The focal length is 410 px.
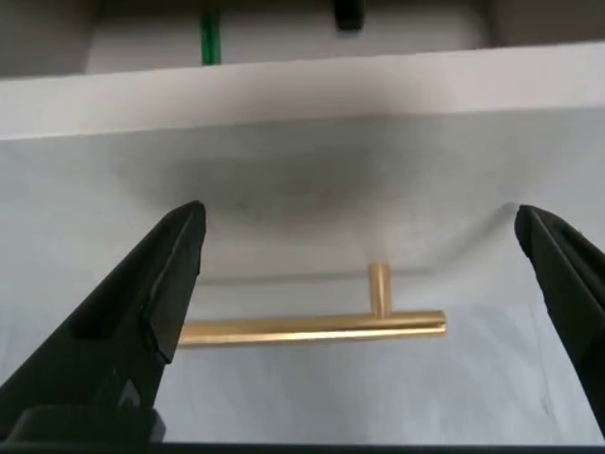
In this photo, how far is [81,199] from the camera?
0.136m

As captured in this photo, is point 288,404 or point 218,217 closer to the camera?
point 218,217

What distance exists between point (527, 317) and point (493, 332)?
0.024 metres

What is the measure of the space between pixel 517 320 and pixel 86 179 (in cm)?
23.9

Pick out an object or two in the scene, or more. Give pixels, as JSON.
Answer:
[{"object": "handle", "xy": [310, 331]}, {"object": "chopsticks", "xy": [207, 32]}, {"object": "black spoon", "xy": [349, 15]}]

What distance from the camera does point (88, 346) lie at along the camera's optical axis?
77 millimetres

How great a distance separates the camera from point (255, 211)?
0.143 m

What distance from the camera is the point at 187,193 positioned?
0.132m

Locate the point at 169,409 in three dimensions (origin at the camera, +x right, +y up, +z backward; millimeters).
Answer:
(-78, -108, -248)

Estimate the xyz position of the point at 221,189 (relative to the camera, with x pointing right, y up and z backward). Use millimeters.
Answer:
(-25, 12, -130)

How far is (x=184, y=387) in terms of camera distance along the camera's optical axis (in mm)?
252

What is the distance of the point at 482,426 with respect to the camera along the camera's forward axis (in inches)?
8.74

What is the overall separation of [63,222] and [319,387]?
16.3 centimetres

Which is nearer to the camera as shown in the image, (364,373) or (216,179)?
(216,179)

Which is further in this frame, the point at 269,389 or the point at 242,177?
the point at 269,389

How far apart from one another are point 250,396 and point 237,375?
15 mm

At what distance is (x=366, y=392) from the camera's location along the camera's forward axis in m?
0.237

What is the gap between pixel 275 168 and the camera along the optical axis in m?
0.120
